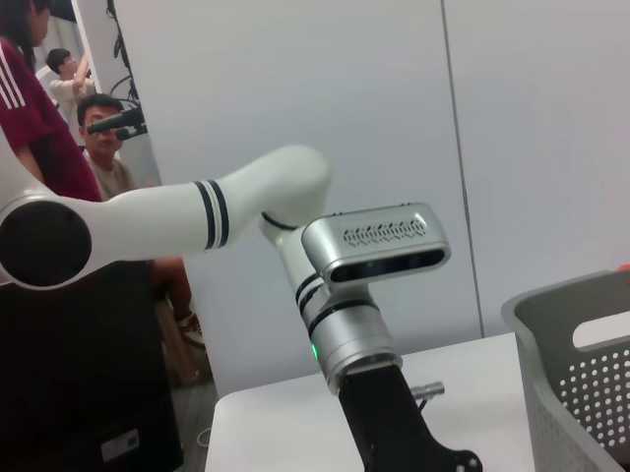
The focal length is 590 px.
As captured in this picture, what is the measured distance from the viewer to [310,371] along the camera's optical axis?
2.797 ft

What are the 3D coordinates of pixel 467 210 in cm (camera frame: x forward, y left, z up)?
(81.3, -19.8, 4.0)

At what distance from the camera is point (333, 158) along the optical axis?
0.786 meters

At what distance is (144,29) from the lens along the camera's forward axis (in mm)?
732

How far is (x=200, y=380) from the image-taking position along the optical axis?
2564 mm

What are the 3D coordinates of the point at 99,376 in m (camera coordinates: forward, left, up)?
(0.766, 0.281, -0.173)

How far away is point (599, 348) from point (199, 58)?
55.2 centimetres

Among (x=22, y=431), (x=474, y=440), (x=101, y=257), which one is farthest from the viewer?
(x=22, y=431)

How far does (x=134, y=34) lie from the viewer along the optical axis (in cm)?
73.3

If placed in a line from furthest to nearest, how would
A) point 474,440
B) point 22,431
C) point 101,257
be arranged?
point 22,431, point 474,440, point 101,257

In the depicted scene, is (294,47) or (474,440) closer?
(474,440)

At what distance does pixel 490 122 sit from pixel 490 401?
1.161ft

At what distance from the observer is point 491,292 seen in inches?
33.32

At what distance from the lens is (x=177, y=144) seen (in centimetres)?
77.0

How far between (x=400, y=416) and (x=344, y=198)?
43.1cm

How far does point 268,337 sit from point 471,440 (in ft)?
1.056

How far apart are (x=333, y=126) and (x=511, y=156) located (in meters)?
0.241

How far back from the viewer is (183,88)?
29.62 inches

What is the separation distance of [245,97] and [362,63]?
154 mm

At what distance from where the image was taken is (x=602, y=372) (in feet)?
1.674

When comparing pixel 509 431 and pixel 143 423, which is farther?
pixel 143 423

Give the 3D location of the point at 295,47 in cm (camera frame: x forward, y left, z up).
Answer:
(74.7, 3.2, 24.0)

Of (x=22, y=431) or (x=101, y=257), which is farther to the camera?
(x=22, y=431)
